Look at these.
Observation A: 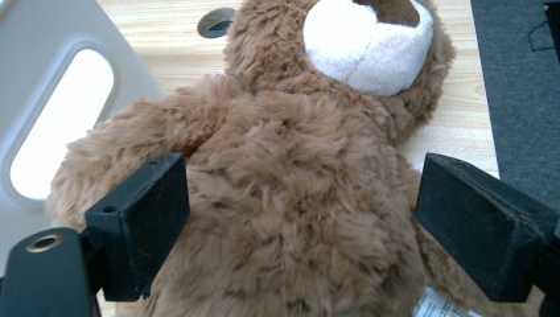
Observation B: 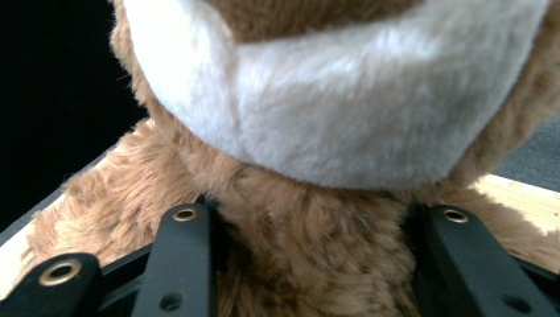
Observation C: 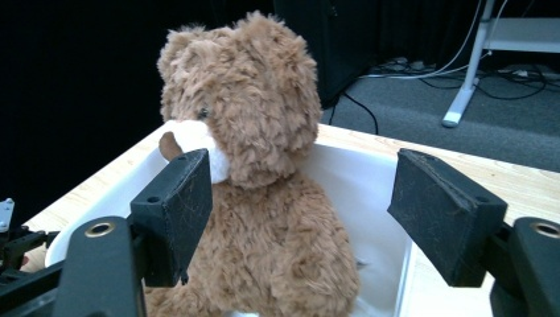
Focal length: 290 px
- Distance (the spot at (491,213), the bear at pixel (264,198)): 16.2 cm.
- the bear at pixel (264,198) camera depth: 21.6 cm.
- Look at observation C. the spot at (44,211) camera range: 49.6 cm.
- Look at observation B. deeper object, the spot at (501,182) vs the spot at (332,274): The spot at (501,182).
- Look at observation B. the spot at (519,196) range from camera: 32.5 cm.
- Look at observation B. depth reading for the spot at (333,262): 7.3 cm.
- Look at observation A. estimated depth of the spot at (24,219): 11.6 cm.
